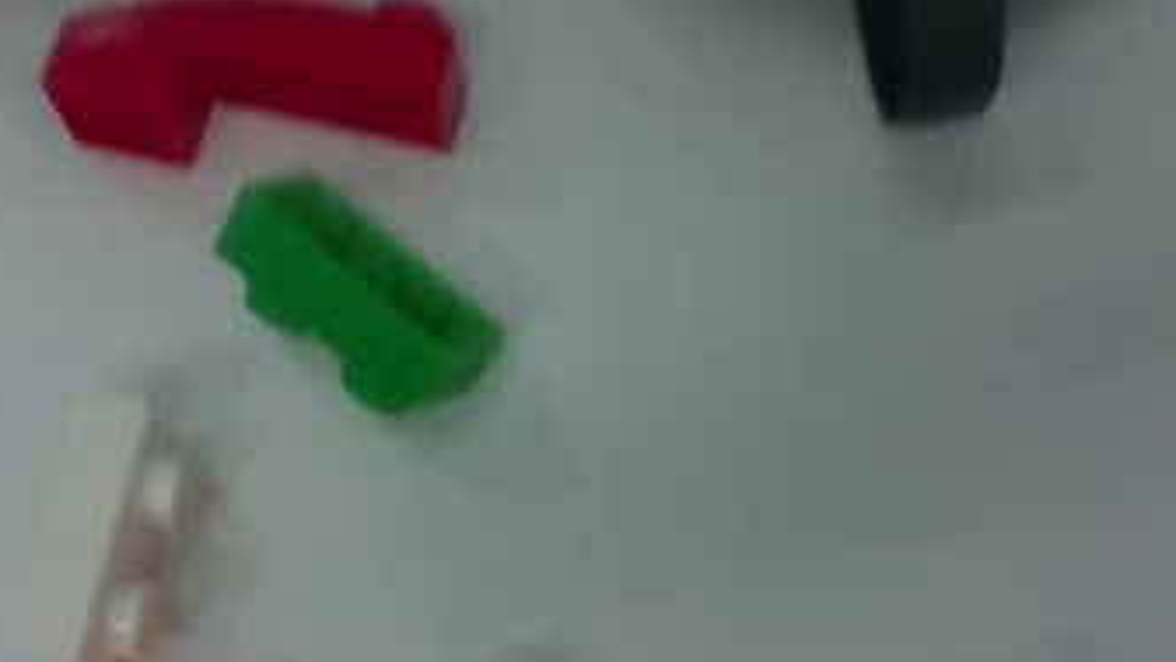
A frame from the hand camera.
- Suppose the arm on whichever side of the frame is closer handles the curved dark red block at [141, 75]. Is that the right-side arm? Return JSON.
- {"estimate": "no"}
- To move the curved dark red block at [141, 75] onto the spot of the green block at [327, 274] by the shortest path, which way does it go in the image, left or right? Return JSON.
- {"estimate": "right"}
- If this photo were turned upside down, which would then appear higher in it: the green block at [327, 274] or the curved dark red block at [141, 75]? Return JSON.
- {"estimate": "the green block"}
